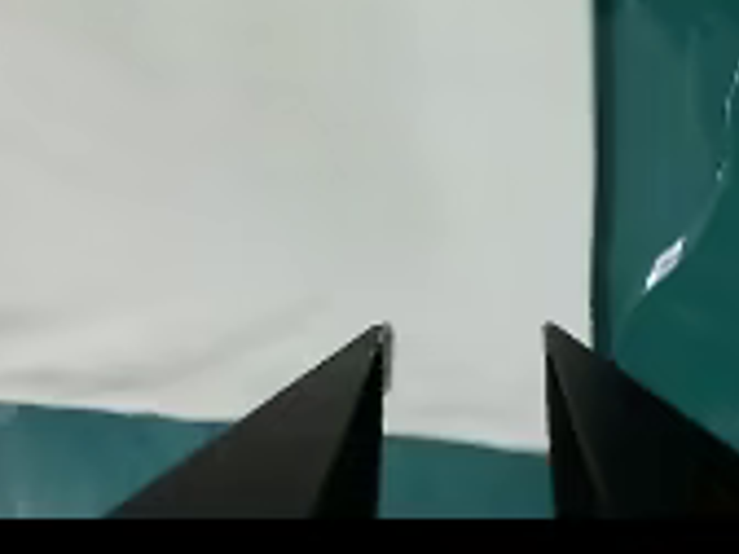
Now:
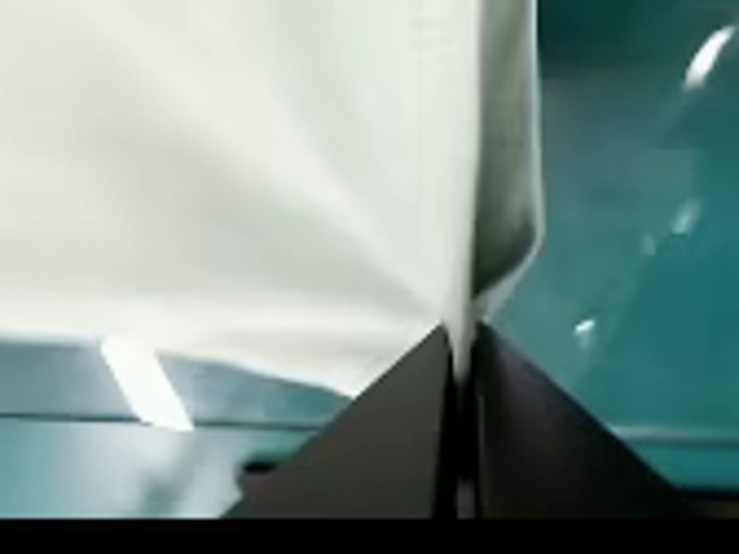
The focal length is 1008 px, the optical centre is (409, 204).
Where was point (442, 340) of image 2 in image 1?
on the gripper
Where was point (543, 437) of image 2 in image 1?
on the gripper
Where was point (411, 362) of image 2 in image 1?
on the gripper
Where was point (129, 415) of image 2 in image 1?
out of view
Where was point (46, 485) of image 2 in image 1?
out of view
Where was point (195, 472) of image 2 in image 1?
out of view
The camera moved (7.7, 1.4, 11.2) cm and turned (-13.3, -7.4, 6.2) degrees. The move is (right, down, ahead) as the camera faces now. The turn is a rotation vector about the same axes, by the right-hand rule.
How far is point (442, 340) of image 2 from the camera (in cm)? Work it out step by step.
In image 1: it moves with the camera, so can't triangulate
Estimated depth ≈ 15.8 cm
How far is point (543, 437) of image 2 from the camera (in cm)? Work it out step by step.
In image 1: it moves with the camera, so can't triangulate
Estimated depth ≈ 12.1 cm
